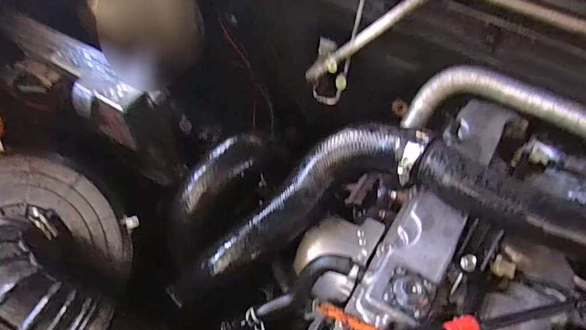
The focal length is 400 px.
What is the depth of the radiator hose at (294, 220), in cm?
49.6
